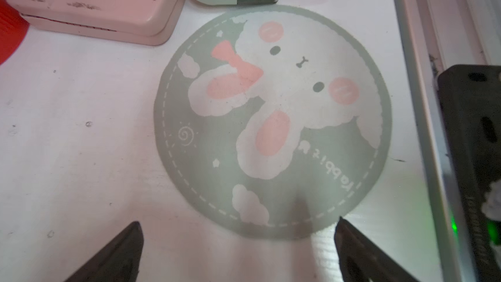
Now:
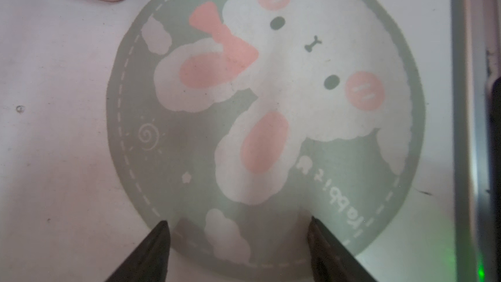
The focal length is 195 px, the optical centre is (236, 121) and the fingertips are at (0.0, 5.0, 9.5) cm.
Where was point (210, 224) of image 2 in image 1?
[236, 196]
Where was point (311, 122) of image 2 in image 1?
[306, 116]
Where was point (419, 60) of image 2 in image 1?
[381, 67]
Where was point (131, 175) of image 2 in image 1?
[174, 164]
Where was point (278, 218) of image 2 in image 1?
[288, 188]
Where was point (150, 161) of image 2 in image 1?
[188, 153]
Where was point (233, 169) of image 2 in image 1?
[251, 154]
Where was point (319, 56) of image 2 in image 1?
[307, 70]
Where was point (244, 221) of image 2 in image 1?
[262, 192]
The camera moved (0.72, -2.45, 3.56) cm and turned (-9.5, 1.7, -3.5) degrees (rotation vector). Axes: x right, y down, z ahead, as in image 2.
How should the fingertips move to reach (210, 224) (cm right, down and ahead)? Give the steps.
Same point in image 1: (236, 196)
Lens distortion: small
Corrected for the turn = (236, 196) rotated by (9.5, -1.7, 3.5) degrees = (227, 161)
Shift in y = 161 - 224 = -63 px
Pixels from centre = 161 - 121 = 40 px
Depth = (focal length × move down - pixels from centre × move ahead) / shift = (195 × (-2.45) - 40 × 3.56) / (-63) = (-477.75 - 142.4) / (-63) = -620.15 / (-63) = 9.8 cm
Right of the camera ≈ -1.3 cm
Down from the camera ≈ 4.9 cm
From the fingertips = (right, down, depth) - fingertips = (-1.3, 4.9, 9.8) - (0.0, 5.0, 9.5) = (-1.3, -0.1, 0.3) cm
Between the fingers? yes
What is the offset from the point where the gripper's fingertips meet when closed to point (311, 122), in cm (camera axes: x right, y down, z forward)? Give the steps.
Same point in image 1: (306, 116)
Lens distortion: small
Corrected for the turn = (306, 116) rotated by (9.5, -1.7, 3.5) degrees = (302, 88)
Shift in y = 88 - 122 = -34 px
Pixels from centre = 88 - 121 = -33 px
Depth = (focal length × move down - pixels from centre × move ahead) / shift = (195 × (-2.45) - (-33) × 3.56) / (-34) = (-477.75 - (-117.48)) / (-34) = -360.27 / (-34) = 10.6 cm
Right of the camera = (x - centre x) × depth / focal length = (311 - 236) × 10.6 / 195 = 4.1 cm
Down from the camera = (y - centre y) × depth / focal length = (122 - 121) × 10.6 / 195 = 0.1 cm
From the fingertips = (right, down, depth) - fingertips = (4.1, 0.1, 10.6) - (0.0, 5.0, 9.5) = (4.1, -4.9, 1.1) cm
Between the fingers? no
